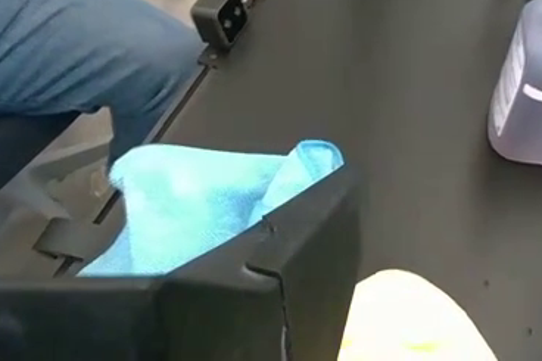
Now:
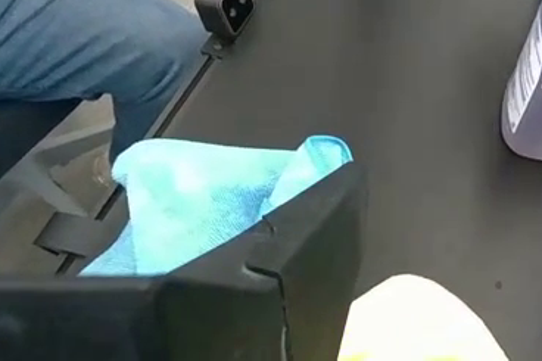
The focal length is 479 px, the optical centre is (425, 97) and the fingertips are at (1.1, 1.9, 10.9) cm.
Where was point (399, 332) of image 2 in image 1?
[386, 319]
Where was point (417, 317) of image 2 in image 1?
[405, 311]
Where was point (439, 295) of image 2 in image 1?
[426, 289]
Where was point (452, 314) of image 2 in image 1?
[439, 308]
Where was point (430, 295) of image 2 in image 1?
[418, 290]
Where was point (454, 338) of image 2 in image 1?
[439, 330]
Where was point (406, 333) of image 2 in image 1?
[392, 320]
